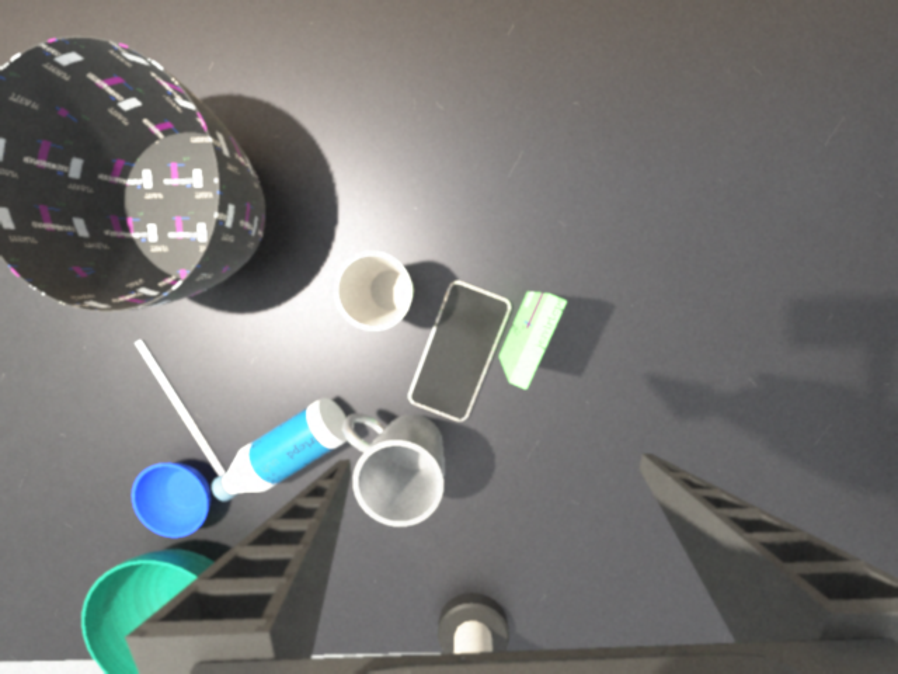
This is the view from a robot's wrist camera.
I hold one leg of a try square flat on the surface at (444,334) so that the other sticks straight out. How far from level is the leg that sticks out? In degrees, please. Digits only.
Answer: 90
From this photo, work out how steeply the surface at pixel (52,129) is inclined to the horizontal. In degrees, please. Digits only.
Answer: 79
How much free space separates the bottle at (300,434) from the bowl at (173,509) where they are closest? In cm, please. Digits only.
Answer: 1.8
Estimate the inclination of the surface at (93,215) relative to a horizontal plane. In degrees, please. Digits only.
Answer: 72
